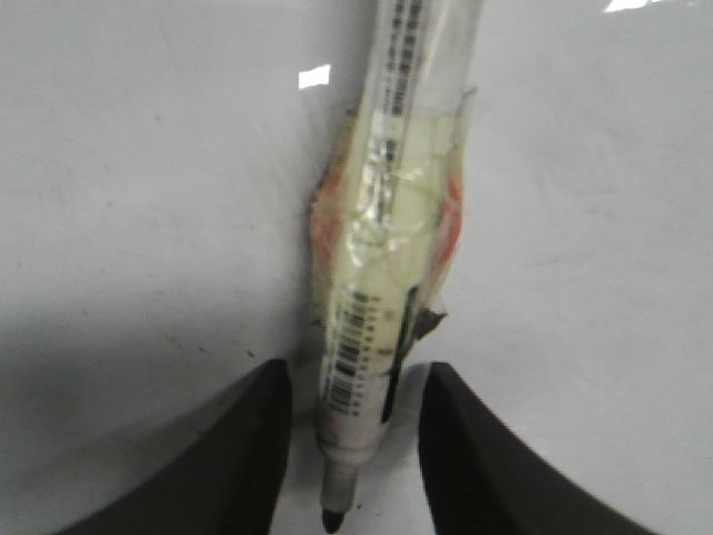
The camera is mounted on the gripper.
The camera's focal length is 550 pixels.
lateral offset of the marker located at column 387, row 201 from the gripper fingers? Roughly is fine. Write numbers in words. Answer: right: five millimetres
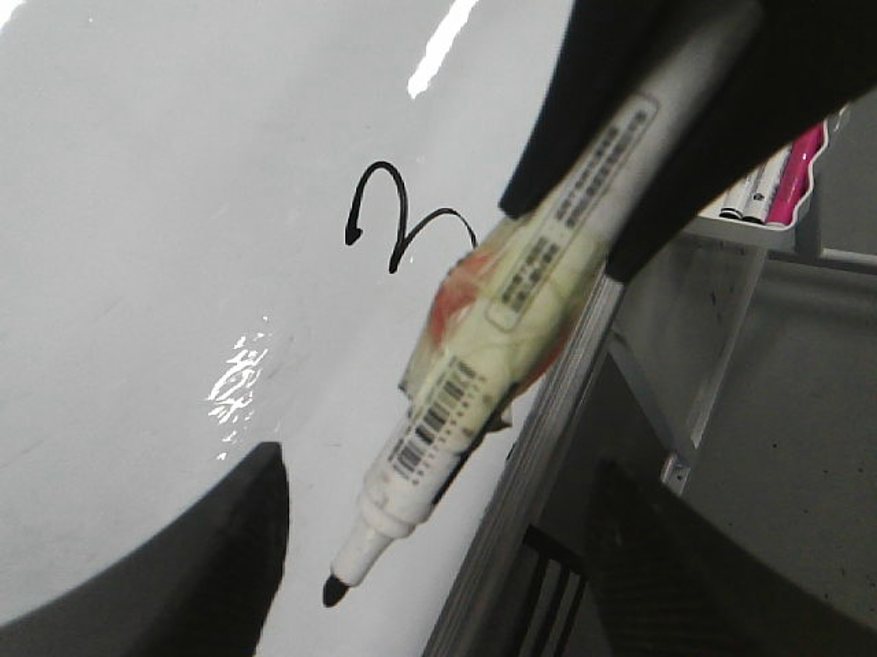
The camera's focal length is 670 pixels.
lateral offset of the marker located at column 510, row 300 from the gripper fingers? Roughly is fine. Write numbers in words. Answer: right: thirteen millimetres
